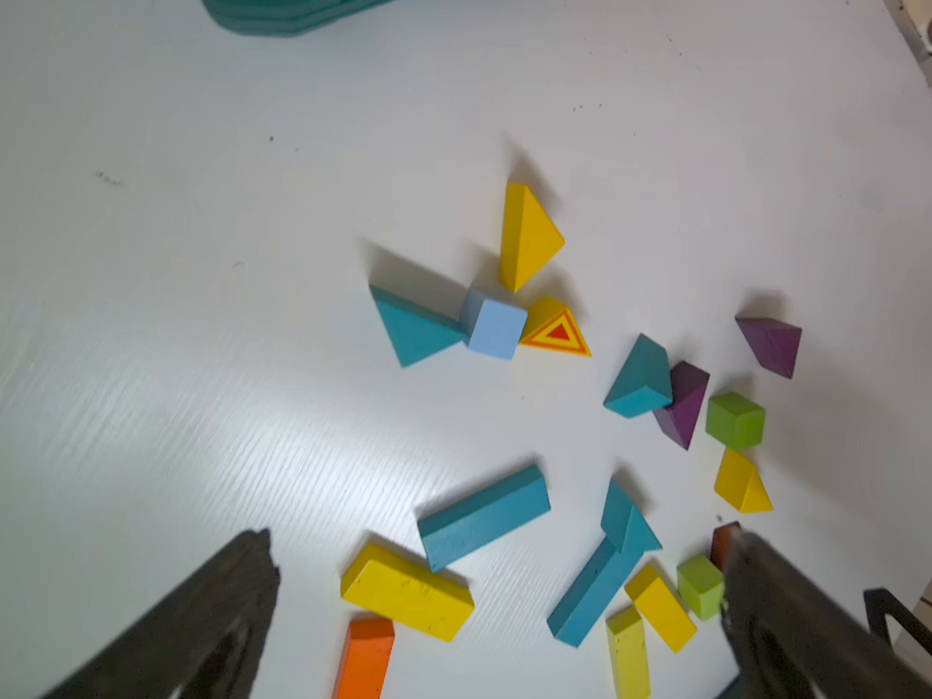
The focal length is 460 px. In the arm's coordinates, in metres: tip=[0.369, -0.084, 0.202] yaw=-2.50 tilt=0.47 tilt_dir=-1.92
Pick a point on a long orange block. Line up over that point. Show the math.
Long orange block: pixel (370, 635)
Spot straight below the gripper: (370, 320)
Error right in the picture ≈ -0.013 m
Error up in the picture ≈ -0.195 m
Picture right, in the arm's axes = (cos(yaw), sin(yaw)) = (cos(-2.50), sin(-2.50)) = (-0.801, -0.598)
Picture up, in the arm's axes = (-sin(yaw), cos(yaw)) = (0.598, -0.801)
Move = error right · picture right + error up · picture up = -0.013 · (-0.801, -0.598) + (-0.195) · (0.598, -0.801) = (-0.106, 0.164) m
Goal = tip + move = (0.369, -0.084) + (-0.106, 0.164) = (0.263, 0.080) m
Distance to move = √((-0.106)² + 0.164²) = 0.195 m
Lined up before moving (within 0.02 m)? 0.195 ≥ 0.02, so no
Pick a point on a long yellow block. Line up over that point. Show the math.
Long yellow block: pixel (388, 584)
Spot straight below the gripper: (370, 320)
Error right in the picture ≈ 0.000 m
Error up in the picture ≈ -0.159 m
Picture right, in the arm's axes = (cos(yaw), sin(yaw)) = (cos(-2.50), sin(-2.50)) = (-0.801, -0.598)
Picture up, in the arm's axes = (-sin(yaw), cos(yaw)) = (0.598, -0.801)
Move = error right · picture right + error up · picture up = 0.000 · (-0.801, -0.598) + (-0.159) · (0.598, -0.801) = (-0.095, 0.127) m
Goal = tip + move = (0.369, -0.084) + (-0.095, 0.127) = (0.274, 0.043) m
Distance to move = √((-0.095)² + 0.127²) = 0.159 m
Lined up before moving (within 0.02 m)? 0.159 ≥ 0.02, so no
